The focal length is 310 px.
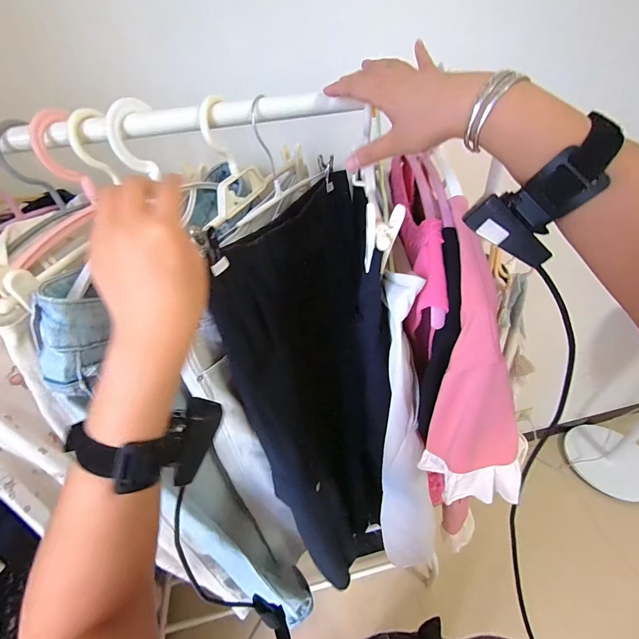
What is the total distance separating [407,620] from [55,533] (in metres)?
1.32

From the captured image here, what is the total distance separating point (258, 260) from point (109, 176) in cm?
18.2

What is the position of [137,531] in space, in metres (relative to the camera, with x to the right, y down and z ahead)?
(-0.138, 0.161, 0.237)

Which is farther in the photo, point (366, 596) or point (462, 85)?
point (366, 596)

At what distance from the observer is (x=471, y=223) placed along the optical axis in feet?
0.86

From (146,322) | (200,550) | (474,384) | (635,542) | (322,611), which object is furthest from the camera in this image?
(635,542)

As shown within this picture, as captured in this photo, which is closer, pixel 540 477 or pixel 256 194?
pixel 256 194

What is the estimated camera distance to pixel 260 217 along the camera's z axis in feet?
1.44

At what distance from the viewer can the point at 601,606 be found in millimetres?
1252

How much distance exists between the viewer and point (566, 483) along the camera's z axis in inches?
53.42

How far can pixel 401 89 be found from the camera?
262mm

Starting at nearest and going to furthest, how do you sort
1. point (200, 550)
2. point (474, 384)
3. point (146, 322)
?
1. point (146, 322)
2. point (474, 384)
3. point (200, 550)

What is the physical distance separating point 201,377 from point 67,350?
135mm

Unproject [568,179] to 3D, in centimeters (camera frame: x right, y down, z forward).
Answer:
(16.4, -9.2, 20.5)

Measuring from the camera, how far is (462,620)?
1.07 meters

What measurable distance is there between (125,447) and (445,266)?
0.31 metres

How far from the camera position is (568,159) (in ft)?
0.66

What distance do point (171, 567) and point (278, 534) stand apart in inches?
9.11

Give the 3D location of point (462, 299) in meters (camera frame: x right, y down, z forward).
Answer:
(0.137, -0.019, 0.299)

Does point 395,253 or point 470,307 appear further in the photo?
point 395,253

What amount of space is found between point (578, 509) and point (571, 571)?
0.26 m

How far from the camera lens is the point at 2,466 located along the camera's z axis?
0.32 metres

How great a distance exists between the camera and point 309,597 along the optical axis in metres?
0.84
